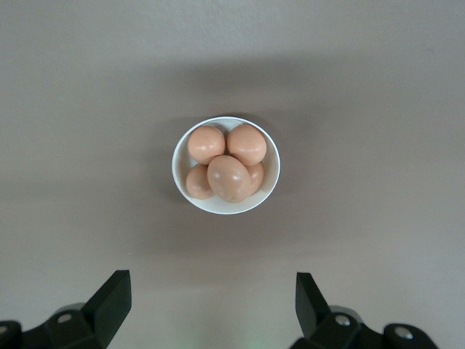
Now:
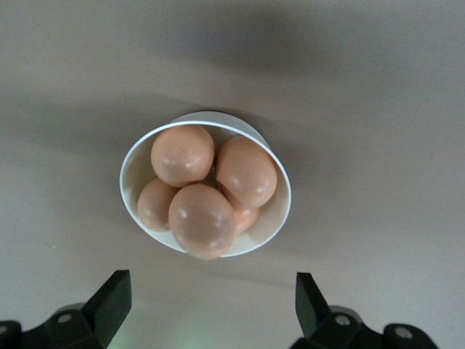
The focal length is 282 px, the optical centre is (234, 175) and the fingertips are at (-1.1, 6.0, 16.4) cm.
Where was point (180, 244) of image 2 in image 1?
[222, 198]
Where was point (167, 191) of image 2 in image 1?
[203, 170]
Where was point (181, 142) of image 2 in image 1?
[204, 134]
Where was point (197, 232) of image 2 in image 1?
[228, 184]
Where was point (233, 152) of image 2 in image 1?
[235, 133]
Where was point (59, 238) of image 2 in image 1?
[133, 243]
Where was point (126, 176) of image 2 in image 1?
[176, 168]
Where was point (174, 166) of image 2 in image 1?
[203, 150]
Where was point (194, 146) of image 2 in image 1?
[212, 135]
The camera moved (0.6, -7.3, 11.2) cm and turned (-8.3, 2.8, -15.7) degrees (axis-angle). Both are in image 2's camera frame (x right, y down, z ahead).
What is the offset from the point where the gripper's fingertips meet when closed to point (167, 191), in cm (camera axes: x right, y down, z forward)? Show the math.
In image 1: (203, 170)
Lens distortion: small
Without the rotation = (203, 170) rotated by (8.3, -2.8, 15.7) degrees = (197, 119)
Disparity in y = 119 − 191 = -72 px
Pixels from centre = 119 − 175 = -56 px
Depth = (focal length × move down − pixels from centre × move ahead) / disparity = (282 × (-7.3) − (-56) × 11.2) / (-72) = (-2058.6 − (-627.2)) / (-72) = -1431.4 / (-72) = 19.9 cm
Right of the camera = (x − centre x) × depth / focal length = (167 − 234) × 19.9 / 282 = -4.7 cm
Down from the camera = (y − centre y) × depth / focal length = (191 − 175) × 19.9 / 282 = 1.1 cm
From the fingertips = (right, down, depth) − fingertips = (-4.7, 1.1, 19.9) − (-1.1, 6.0, 16.4) = (-3.6, -4.9, 3.5) cm
Is that point where the fingertips would close? no
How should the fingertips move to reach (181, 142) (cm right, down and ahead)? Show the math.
In image 1: (204, 134)
Lens distortion: small
Without the rotation = (204, 134) rotated by (8.3, -2.8, 15.7) degrees = (207, 82)
Disparity in y = 82 − 142 = -60 px
Pixels from centre = 82 − 175 = -93 px
Depth = (focal length × move down − pixels from centre × move ahead) / disparity = (282 × (-7.3) − (-93) × 11.2) / (-60) = (-2058.6 − (-1041.6)) / (-60) = -1017 / (-60) = 16.9 cm
Right of the camera = (x − centre x) × depth / focal length = (181 − 234) × 16.9 / 282 = -3.2 cm
Down from the camera = (y − centre y) × depth / focal length = (142 − 175) × 16.9 / 282 = -2.0 cm
From the fingertips = (right, down, depth) − fingertips = (-3.2, -2.0, 16.9) − (-1.1, 6.0, 16.4) = (-2.1, -8.0, 0.5) cm
Is that point where the fingertips would close? no
